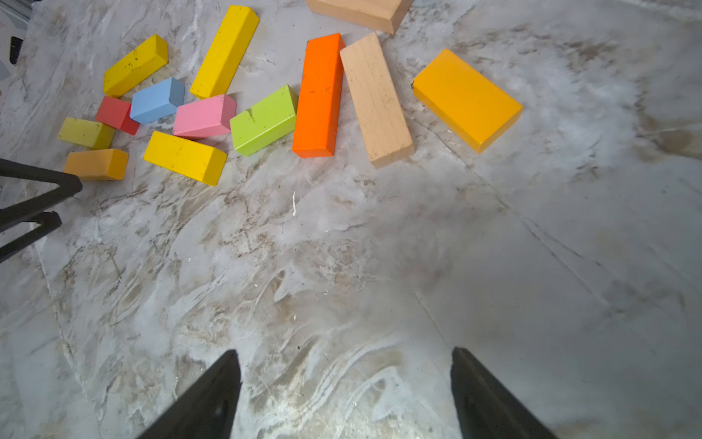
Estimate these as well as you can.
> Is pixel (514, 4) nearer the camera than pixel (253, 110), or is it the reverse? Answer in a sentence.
From the camera's viewpoint, the closer of pixel (514, 4) and pixel (253, 110) is pixel (514, 4).
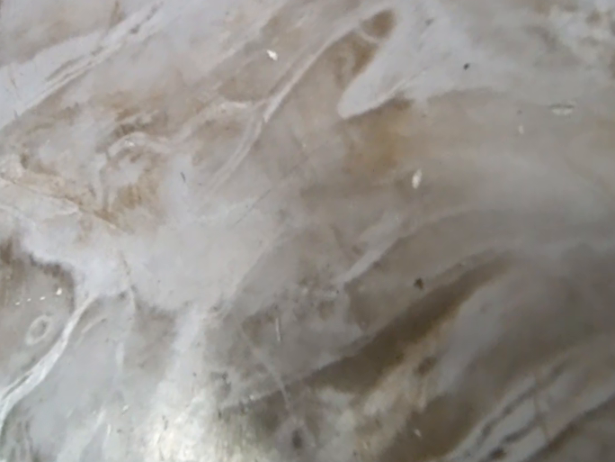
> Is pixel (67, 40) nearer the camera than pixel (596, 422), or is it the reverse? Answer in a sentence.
From the camera's viewpoint, the closer of pixel (67, 40) and pixel (596, 422) is pixel (596, 422).
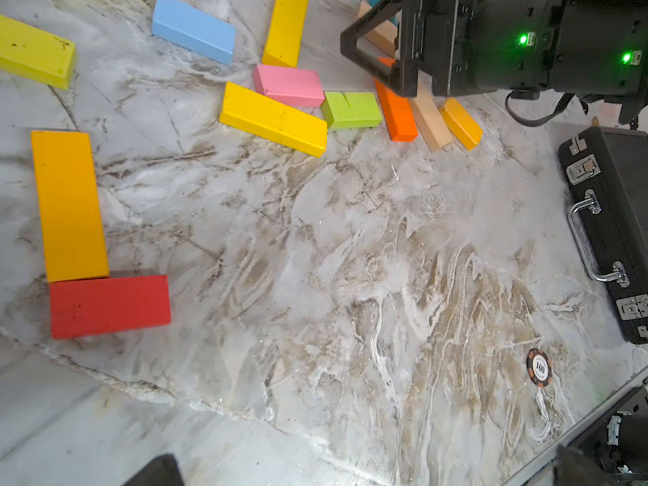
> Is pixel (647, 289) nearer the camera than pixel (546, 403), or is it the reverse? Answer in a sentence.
From the camera's viewpoint, the closer of pixel (647, 289) and pixel (546, 403) is pixel (546, 403).
